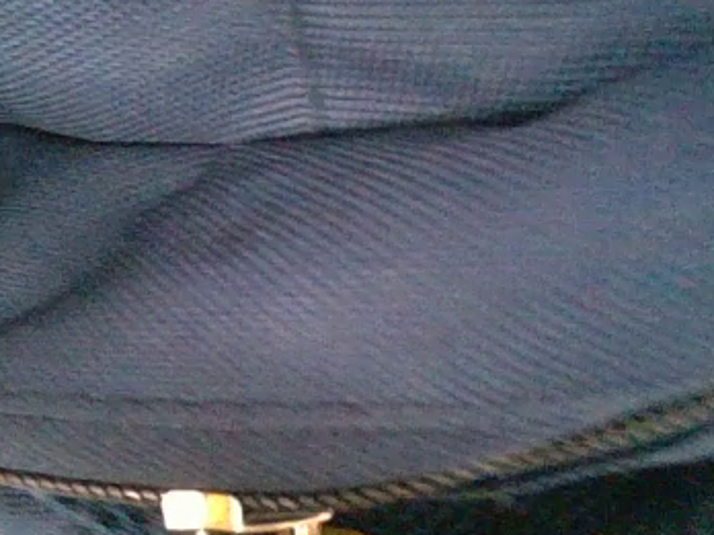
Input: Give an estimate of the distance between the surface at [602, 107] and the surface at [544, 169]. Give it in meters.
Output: 0.008 m.
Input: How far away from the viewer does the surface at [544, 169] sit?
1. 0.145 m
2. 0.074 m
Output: 2
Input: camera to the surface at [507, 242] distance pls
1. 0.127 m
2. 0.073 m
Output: 2
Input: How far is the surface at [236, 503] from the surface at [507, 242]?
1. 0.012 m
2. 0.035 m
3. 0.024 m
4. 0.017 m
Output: 2
